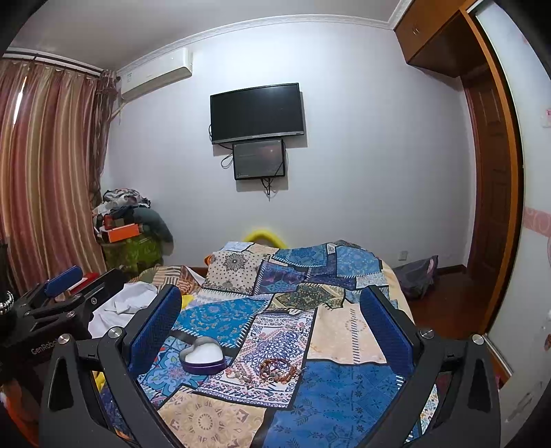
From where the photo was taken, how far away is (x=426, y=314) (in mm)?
1162

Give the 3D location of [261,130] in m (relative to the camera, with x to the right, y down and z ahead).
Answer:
(-0.050, -0.738, 1.498)

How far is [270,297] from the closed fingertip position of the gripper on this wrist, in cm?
59.0

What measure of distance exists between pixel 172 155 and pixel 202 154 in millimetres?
313

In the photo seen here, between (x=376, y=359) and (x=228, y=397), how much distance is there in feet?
0.906

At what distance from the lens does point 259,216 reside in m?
1.730

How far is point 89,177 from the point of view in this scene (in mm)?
1546

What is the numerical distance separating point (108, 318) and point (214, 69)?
1.993m

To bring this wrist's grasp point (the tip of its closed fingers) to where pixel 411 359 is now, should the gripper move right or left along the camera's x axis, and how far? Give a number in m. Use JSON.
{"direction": "right", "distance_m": 0.055}

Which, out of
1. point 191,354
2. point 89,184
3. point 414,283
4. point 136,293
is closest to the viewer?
point 191,354

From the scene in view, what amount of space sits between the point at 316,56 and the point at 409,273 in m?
1.948

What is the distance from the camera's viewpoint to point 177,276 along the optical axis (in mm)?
1196

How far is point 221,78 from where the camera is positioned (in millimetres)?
1492

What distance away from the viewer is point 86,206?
144.1 centimetres

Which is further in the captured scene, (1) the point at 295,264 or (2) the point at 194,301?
(1) the point at 295,264

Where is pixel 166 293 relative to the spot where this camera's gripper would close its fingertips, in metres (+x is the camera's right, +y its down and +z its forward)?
(-0.053, -0.004, -0.033)

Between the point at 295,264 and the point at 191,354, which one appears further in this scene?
the point at 295,264

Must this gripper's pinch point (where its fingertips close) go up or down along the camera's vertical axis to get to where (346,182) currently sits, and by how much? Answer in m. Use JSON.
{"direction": "up", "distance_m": 0.396}

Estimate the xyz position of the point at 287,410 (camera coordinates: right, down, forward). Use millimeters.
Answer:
(26, 250, 213)

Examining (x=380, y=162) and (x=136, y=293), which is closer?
(x=136, y=293)

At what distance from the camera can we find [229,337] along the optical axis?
469 mm

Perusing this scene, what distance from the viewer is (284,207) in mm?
1680

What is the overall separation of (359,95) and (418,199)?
3.271 feet

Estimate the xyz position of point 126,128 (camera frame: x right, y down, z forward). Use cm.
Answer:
(-150.8, -106.4, 171.6)

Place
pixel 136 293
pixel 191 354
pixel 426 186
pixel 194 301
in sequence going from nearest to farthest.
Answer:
1. pixel 191 354
2. pixel 194 301
3. pixel 136 293
4. pixel 426 186

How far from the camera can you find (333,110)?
1439 millimetres

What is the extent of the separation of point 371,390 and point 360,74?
6.510 ft
